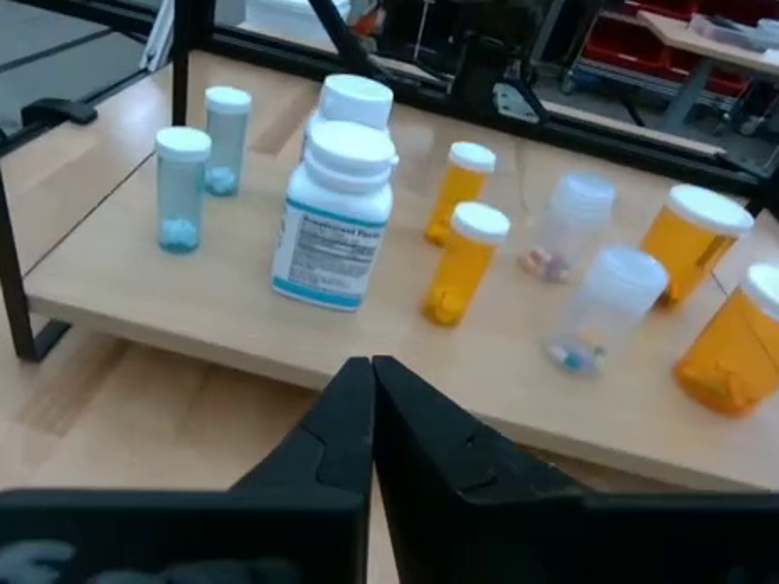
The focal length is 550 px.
### In a pixel editor, which arrow, left or right, would you hold to drag a marker placed on the white cap at (700,206) over to the white bottle at (337,212)?
left

### Which way should I push the white bottle at (337,212) to get it closer to the white cap at (700,206): right or left, from the camera's view?
right

